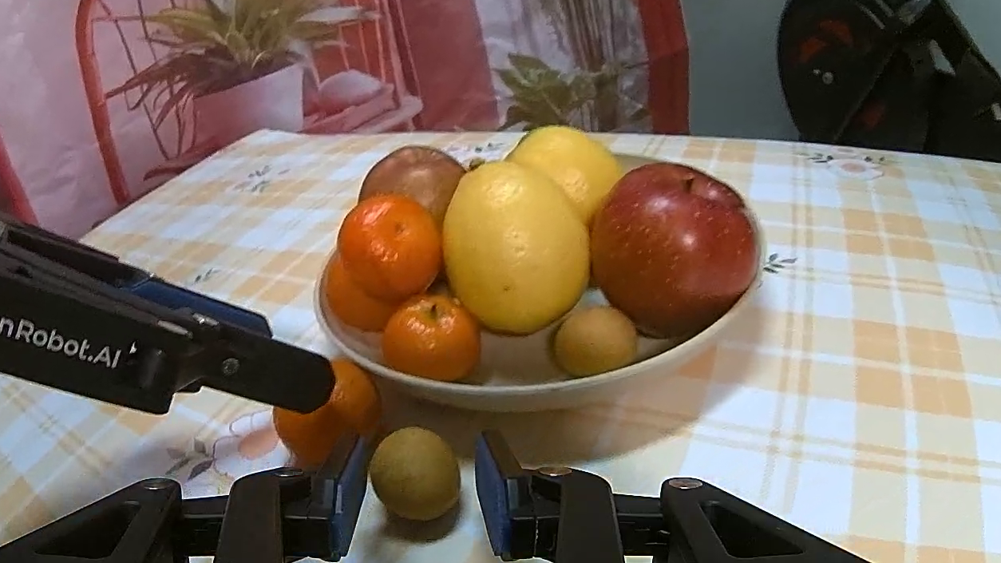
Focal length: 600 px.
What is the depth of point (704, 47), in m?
1.20
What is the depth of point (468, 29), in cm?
76.1
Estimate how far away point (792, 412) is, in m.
0.17
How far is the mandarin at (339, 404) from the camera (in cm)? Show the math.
Actual size ≈ 3.8 cm
Edge pixels: (282, 442), (373, 382)
Size in the image = √((373 - 282)² + (442 - 382)²) = 109 px
Distance from the camera = focal length × actual size / size in the image = 600 × 3.8 / 109 = 20.9 cm
